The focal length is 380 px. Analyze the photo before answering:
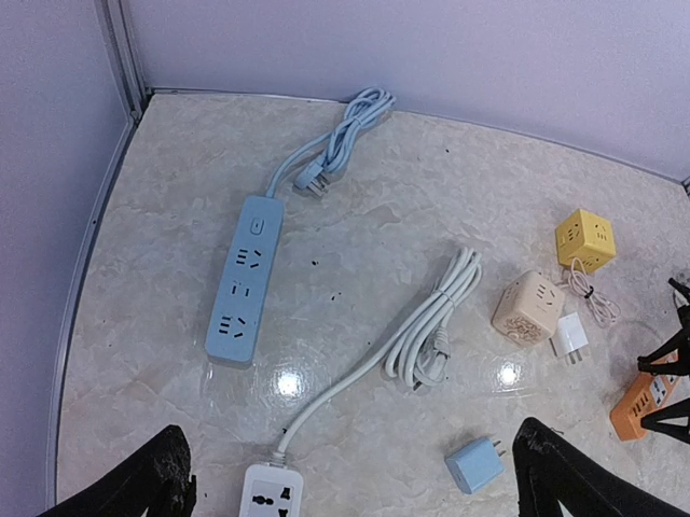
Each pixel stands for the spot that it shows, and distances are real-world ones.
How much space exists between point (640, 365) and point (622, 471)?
13.9 centimetres

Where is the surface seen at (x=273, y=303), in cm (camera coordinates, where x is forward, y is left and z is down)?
(37.4, 7.2, 4.4)

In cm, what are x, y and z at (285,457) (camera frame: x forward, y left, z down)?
(31.0, 5.5, 17.9)

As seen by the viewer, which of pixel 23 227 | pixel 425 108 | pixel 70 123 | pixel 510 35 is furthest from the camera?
pixel 425 108

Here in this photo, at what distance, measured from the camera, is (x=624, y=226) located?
1.717ft

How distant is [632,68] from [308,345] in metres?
0.631

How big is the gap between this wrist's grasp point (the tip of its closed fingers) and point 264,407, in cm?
26.0

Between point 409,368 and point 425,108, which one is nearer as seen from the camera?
point 409,368

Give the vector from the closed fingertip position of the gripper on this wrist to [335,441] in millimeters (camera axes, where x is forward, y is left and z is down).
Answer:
(229, 11, 116)

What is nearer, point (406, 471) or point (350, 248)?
point (406, 471)

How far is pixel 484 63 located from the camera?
466 millimetres

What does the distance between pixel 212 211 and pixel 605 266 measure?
1.775ft

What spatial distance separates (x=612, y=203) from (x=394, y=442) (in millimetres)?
540

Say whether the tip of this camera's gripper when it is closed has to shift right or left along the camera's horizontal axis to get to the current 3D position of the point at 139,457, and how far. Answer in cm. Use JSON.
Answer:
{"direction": "left", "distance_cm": 5.0}

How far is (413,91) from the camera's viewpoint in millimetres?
519

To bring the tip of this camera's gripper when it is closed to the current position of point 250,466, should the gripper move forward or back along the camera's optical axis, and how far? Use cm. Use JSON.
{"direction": "forward", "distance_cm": 18.1}

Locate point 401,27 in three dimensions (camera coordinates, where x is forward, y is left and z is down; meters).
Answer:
(0.425, -0.072, -0.299)

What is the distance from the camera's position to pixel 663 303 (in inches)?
18.48

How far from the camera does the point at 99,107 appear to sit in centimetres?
39.2

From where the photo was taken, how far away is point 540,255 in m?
0.459

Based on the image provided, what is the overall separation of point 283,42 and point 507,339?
1.522 feet

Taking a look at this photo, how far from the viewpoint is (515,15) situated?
39.4 cm

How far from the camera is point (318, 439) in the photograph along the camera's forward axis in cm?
32.2

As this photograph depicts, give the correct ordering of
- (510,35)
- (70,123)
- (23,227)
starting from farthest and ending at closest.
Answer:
(510,35)
(70,123)
(23,227)

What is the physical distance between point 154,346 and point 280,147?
0.928 feet

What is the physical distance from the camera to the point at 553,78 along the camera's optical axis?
0.476 meters

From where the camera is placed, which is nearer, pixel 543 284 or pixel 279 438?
pixel 279 438
